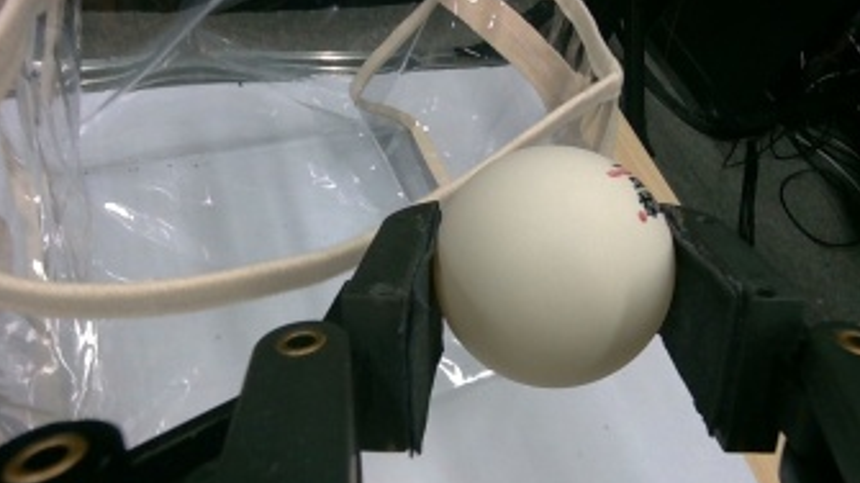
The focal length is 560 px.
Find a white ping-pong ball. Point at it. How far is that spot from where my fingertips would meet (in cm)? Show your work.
Where the fingertips would meet: pixel (546, 247), depth ≈ 11.2 cm
White ping-pong ball: pixel (553, 250), depth ≈ 8.0 cm
Ahead = object depth - fingertip depth = 8.0 - 11.2 = -3.2 cm
Right of the fingertips ≈ -0.1 cm
Down from the fingertips ≈ -0.1 cm
Straight-line distance = √(ahead² + right² + down²) = √((-3.2)² + (-0.1)² + (-0.1)²) = 3.2 cm
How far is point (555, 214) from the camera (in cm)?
8.2
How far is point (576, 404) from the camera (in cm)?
35.3
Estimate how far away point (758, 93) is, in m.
1.472
